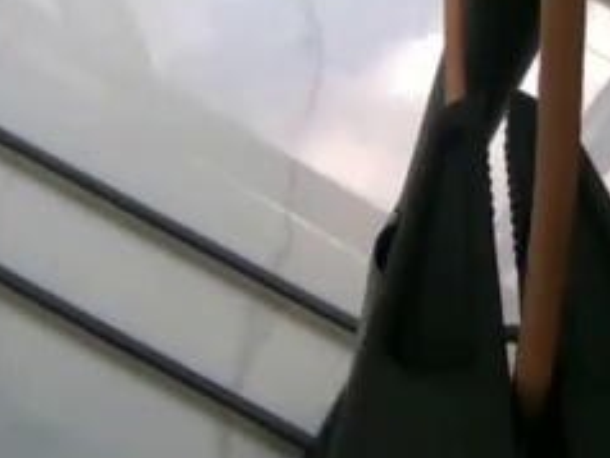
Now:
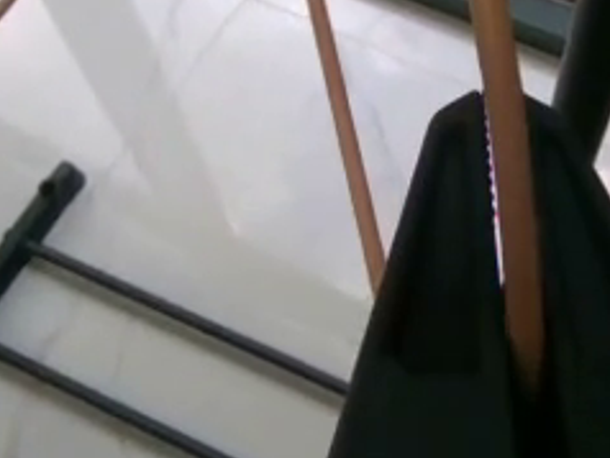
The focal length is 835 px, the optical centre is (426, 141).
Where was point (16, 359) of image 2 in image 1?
out of view
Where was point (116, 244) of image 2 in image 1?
out of view
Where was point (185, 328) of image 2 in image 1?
[70, 185]
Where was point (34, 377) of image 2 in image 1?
out of view
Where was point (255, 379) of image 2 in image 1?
[143, 246]
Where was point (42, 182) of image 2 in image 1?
out of view
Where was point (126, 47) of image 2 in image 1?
out of view
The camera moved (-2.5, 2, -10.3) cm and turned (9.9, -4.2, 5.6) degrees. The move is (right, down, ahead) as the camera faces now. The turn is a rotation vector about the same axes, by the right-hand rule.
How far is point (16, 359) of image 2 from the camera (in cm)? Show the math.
Same point in image 1: out of view, so can't triangulate
Estimated depth: about 114.8 cm
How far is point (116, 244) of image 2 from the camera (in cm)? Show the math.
Same point in image 1: out of view, so can't triangulate
Estimated depth: about 125.8 cm
